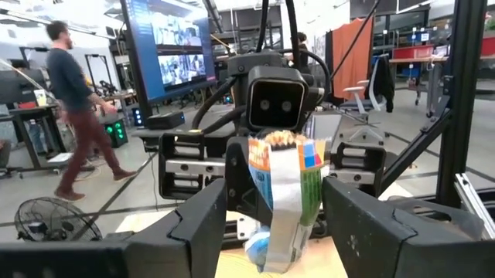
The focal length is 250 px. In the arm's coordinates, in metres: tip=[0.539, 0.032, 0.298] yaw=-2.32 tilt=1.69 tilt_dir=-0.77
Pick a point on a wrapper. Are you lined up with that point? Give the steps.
Wrapper: pixel (286, 154)
Where the gripper would land if lowered vertically: (272, 185)
Gap right in the image ≈ 0.007 m
Gap up in the image ≈ -0.002 m
Image right, in the arm's axes = (cos(yaw), sin(yaw)) = (cos(-2.32), sin(-2.32)) = (-0.681, -0.732)
Image up, in the arm's axes = (-sin(yaw), cos(yaw)) = (0.732, -0.681)
Move = gap right × image right + gap up × image up = 0.007 × (-0.681, -0.732) + (-0.002) × (0.732, -0.681) = (-0.006, -0.004) m
Goal = tip + move = (0.539, 0.032) + (-0.006, -0.004) = (0.533, 0.028) m
Distance to move = √((-0.006)² + (-0.004)²) = 0.007 m
Lined up (within 0.02 m)? 0.007 < 0.02, so yes
